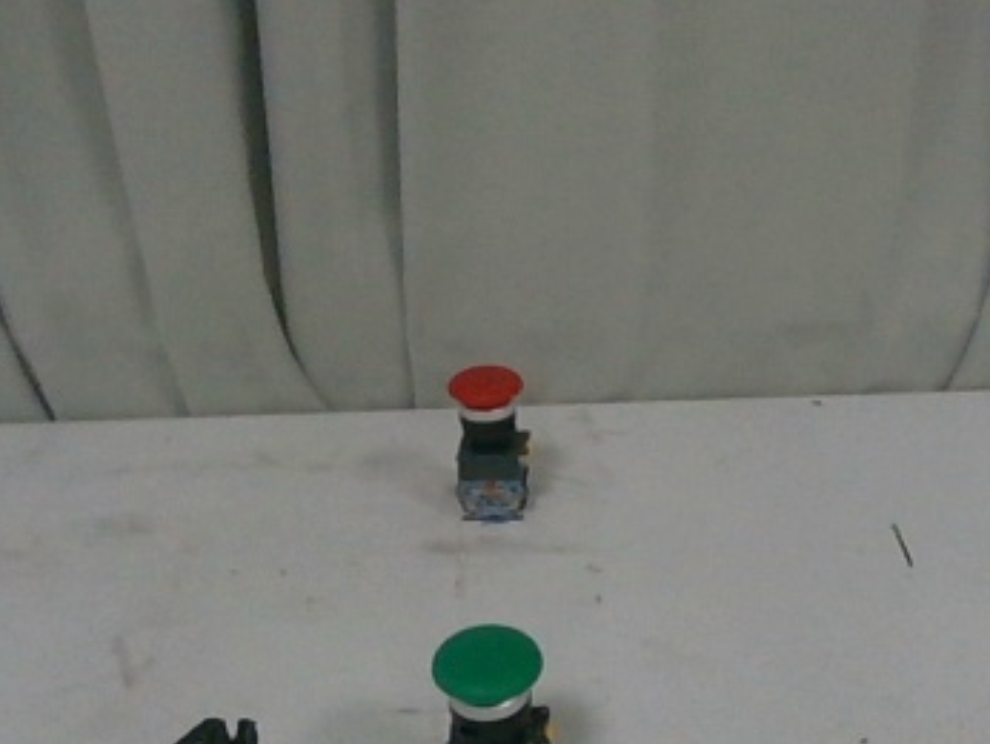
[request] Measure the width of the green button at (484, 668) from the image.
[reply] Approx. 3.8 cm.
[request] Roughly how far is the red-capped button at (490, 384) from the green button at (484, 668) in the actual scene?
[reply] Approx. 21.7 cm.
